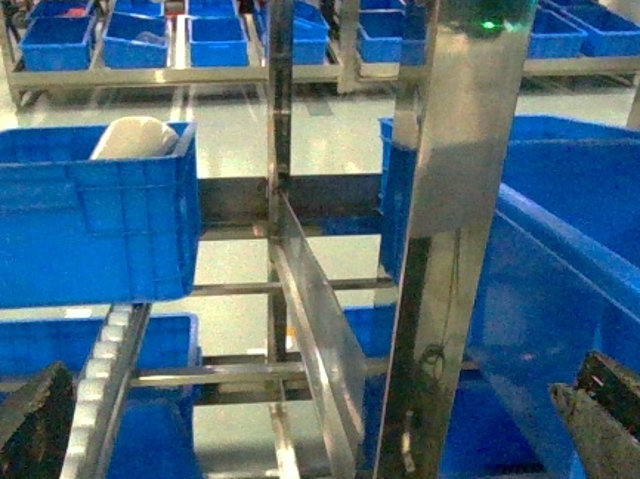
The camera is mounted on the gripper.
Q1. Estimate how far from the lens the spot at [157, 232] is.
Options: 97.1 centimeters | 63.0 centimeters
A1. 63.0 centimeters

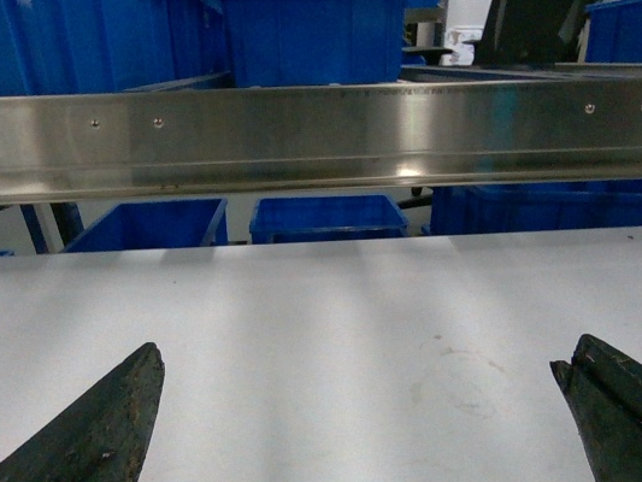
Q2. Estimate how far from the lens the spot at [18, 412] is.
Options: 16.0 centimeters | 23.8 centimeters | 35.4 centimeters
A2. 35.4 centimeters

